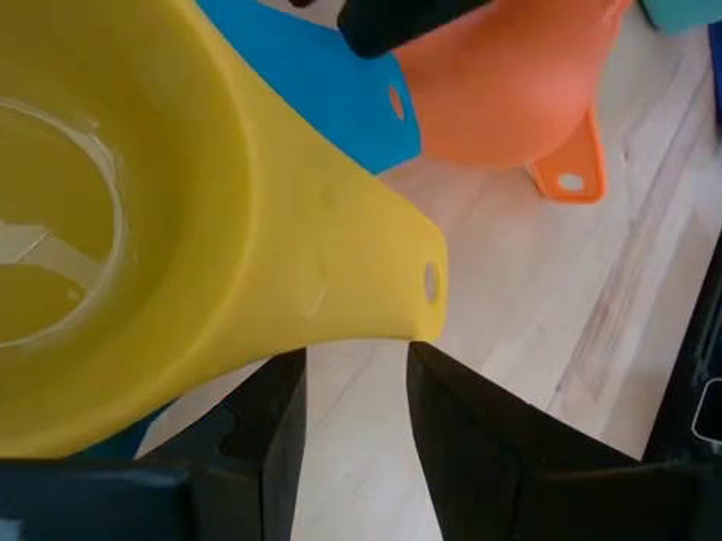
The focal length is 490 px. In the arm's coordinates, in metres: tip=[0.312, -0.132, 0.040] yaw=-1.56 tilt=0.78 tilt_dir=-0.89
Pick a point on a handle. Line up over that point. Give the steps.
Handle: at (570, 170)
Where the gripper would land: (257, 352)
Offset right in the image ~ 0.133 m
Offset up in the image ~ 0.073 m
Image right, in the arm's axes = (cos(yaw), sin(yaw)) = (cos(-1.56), sin(-1.56)) = (0.011, -1.000)
Image up, in the arm's axes = (-sin(yaw), cos(yaw)) = (1.000, 0.011)
Move = offset right * image right + offset up * image up = 0.133 * (0.011, -1.000) + 0.073 * (1.000, 0.011) = (0.074, -0.132) m
Target = tip + move = (0.312, -0.132) + (0.074, -0.132) = (0.386, -0.264) m
Length of the move = sqrt(0.074**2 + (-0.132)**2) = 0.151 m
Lined up to begin with (within 0.02 m)? 0.151 >= 0.02, so no
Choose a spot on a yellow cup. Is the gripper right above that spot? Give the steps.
Yellow cup: at (106, 232)
Where the gripper would land: (257, 352)
Offset right in the image ~ -0.048 m
Offset up in the image ~ 0.028 m
Image right, in the arm's axes = (cos(yaw), sin(yaw)) = (cos(-1.56), sin(-1.56)) = (0.011, -1.000)
Image up, in the arm's axes = (-sin(yaw), cos(yaw)) = (1.000, 0.011)
Move = offset right * image right + offset up * image up = -0.048 * (0.011, -1.000) + 0.028 * (1.000, 0.011) = (0.027, 0.048) m
Target = tip + move = (0.312, -0.132) + (0.027, 0.048) = (0.339, -0.084) m
Length of the move = sqrt(0.027**2 + 0.048**2) = 0.055 m
Lined up (within 0.02 m)? 0.055 >= 0.02, so no
